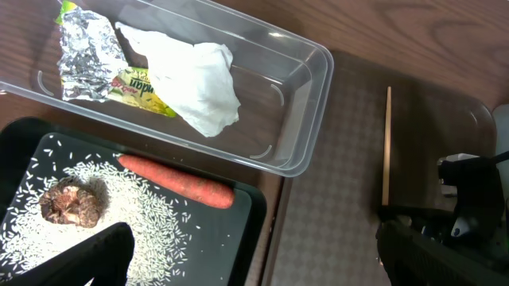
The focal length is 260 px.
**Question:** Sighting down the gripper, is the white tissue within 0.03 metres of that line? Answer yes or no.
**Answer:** No

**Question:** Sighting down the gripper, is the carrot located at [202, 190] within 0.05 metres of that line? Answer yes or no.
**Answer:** No

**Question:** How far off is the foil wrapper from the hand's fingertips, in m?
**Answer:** 0.29

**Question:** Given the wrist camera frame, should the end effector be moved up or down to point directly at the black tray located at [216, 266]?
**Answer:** down

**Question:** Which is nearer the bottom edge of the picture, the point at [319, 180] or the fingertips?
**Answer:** The fingertips

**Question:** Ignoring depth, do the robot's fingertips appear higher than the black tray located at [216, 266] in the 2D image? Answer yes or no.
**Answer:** Yes

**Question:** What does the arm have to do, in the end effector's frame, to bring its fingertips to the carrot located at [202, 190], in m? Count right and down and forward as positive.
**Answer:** [-0.06, 0.10, 0.16]

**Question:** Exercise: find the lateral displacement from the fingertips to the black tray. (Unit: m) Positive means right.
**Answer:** -0.05

